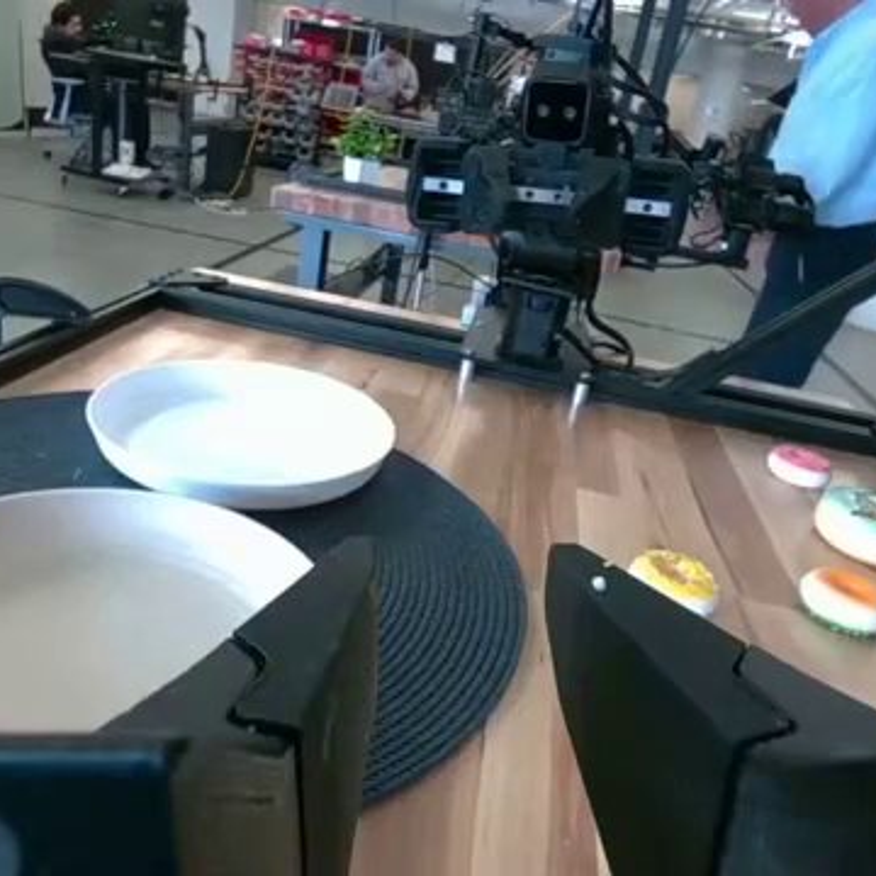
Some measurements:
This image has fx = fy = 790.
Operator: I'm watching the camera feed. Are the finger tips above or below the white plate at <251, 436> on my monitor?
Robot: Below
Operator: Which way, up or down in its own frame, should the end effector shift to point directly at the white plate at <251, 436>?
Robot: Down
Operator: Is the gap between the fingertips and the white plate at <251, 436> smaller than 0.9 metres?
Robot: Yes
